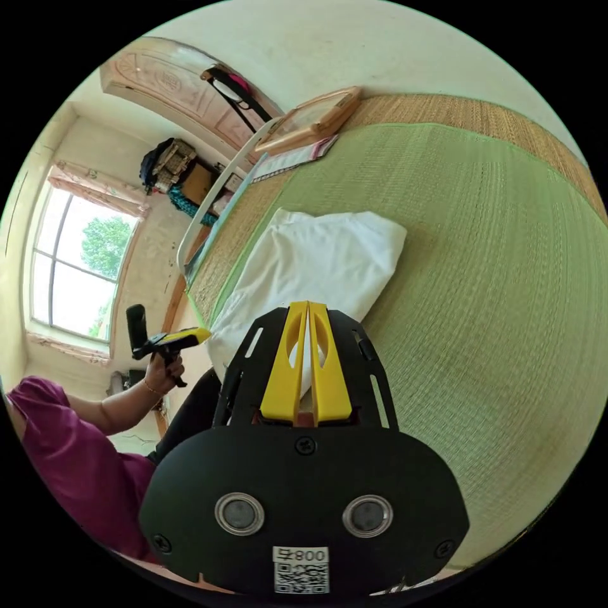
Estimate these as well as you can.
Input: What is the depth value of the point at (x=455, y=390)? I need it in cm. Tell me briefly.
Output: The scene depth at the point at (x=455, y=390) is 14.6 centimeters.
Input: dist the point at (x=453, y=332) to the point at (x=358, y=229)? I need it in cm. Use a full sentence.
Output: In the real scene, the point at (x=453, y=332) and the point at (x=358, y=229) are separated by 20.5 centimeters, point to point.
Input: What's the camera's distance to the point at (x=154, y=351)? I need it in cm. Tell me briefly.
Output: The point at (x=154, y=351) is at a depth of 29.7 centimeters.
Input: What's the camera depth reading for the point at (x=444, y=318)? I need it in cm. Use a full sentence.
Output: The point at (x=444, y=318) has a depth from the camera of 17.6 centimeters.
